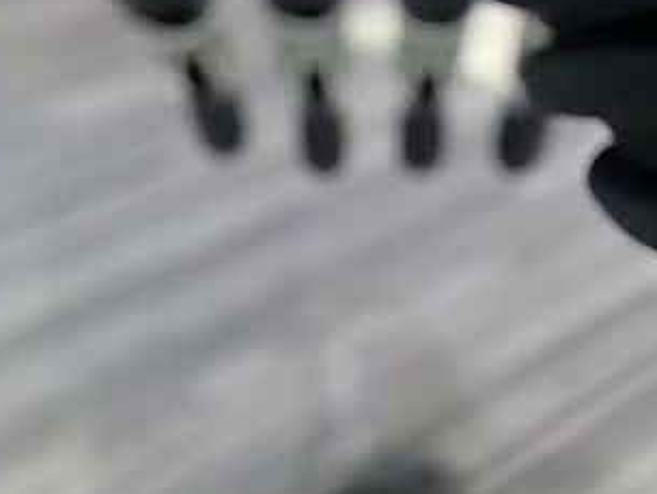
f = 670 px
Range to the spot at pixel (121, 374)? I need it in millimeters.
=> The spot at pixel (121, 374) appears at a camera distance of 582 millimeters.
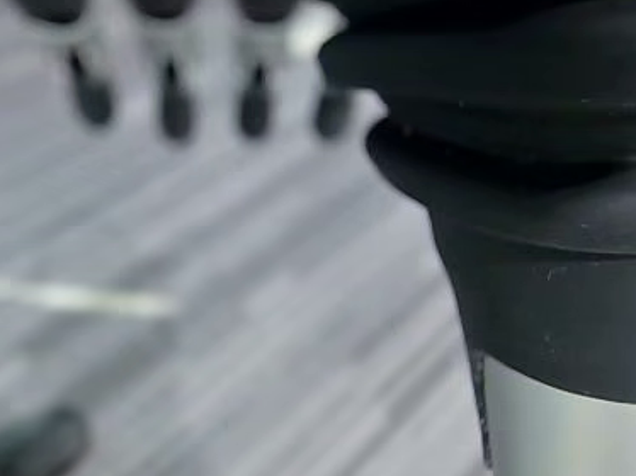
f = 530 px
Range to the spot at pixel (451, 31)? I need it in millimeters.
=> The spot at pixel (451, 31) appears at a camera distance of 65 millimeters.
